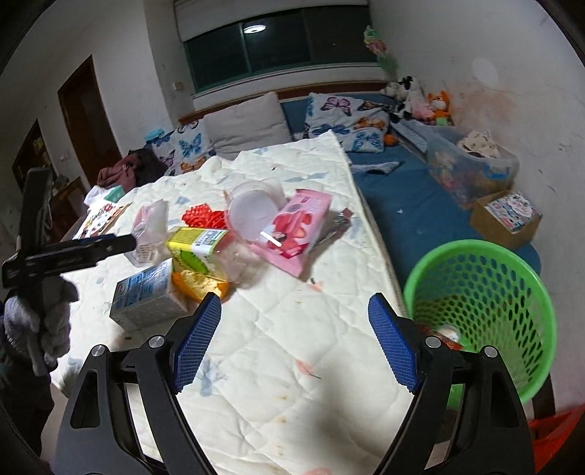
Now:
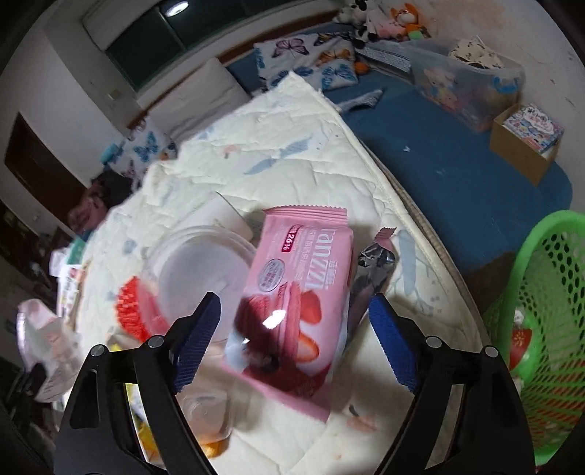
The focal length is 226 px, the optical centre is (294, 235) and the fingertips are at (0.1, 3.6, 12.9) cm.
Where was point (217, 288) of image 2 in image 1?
[261, 216]
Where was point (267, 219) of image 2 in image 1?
[294, 194]
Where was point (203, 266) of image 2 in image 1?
[259, 203]
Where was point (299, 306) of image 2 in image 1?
[303, 217]
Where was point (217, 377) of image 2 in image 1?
[245, 255]
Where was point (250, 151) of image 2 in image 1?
[289, 171]
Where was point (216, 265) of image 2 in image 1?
[265, 206]
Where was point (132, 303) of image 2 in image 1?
[201, 213]
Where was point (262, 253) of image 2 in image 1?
[291, 202]
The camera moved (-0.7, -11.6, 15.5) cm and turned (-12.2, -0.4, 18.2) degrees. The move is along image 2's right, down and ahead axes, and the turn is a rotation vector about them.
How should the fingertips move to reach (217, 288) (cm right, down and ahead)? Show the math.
Same point in image 1: (261, 216)
Lens distortion: small
Corrected for the turn = (261, 216) rotated by (12.2, 0.4, -18.2) degrees = (249, 178)
Parallax in y = 178 - 288 = -110 px
Pixels from centre = 178 - 235 = -57 px
Depth = (focal length * move down - pixels from centre * move ahead) / parallax = (226 * (-11.6) - (-57) * 15.5) / (-110) = (-2621.6 - (-883.5)) / (-110) = -1738.1 / (-110) = 15.8 cm
Right of the camera ≈ -5.8 cm
Down from the camera ≈ 3.9 cm
Offset = (right, down, depth) - fingertips = (-5.8, 3.9, 15.8) - (0.1, 3.6, 12.9) = (-5.9, 0.3, 2.9) cm
Is that point where the fingertips would close? no
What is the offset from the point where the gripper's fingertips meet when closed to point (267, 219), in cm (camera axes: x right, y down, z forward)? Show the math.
Same point in image 1: (294, 194)
Lens distortion: small
Corrected for the turn = (294, 194) rotated by (12.2, 0.4, -18.2) degrees = (274, 144)
Parallax in y = 144 - 219 = -75 px
Pixels from centre = 144 - 235 = -91 px
Depth = (focal length * move down - pixels from centre * move ahead) / parallax = (226 * (-11.6) - (-91) * 15.5) / (-75) = (-2621.6 - (-1410.5)) / (-75) = -1211.1 / (-75) = 16.1 cm
Right of the camera = (x - centre x) * depth / focal length = (267 - 294) * 16.1 / 226 = -1.9 cm
Down from the camera = (y - centre y) * depth / focal length = (219 - 235) * 16.1 / 226 = -1.1 cm
Offset = (right, down, depth) - fingertips = (-1.9, -1.1, 16.1) - (0.1, 3.6, 12.9) = (-2.0, -4.7, 3.2) cm
Is that point where the fingertips would close? no
